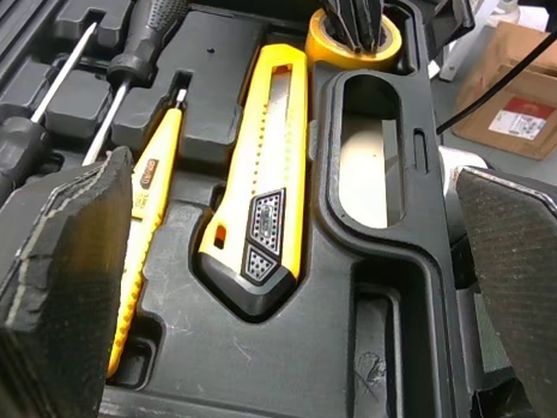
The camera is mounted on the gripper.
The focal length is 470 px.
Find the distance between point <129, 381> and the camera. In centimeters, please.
14
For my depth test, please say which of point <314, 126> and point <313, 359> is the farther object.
point <314, 126>
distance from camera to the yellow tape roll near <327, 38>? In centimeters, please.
22
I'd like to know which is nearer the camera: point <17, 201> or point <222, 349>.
point <17, 201>
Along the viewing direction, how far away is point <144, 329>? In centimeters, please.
14
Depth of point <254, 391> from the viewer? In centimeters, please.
13
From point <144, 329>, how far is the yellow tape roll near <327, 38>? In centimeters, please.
16
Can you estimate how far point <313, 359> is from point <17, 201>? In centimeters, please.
10
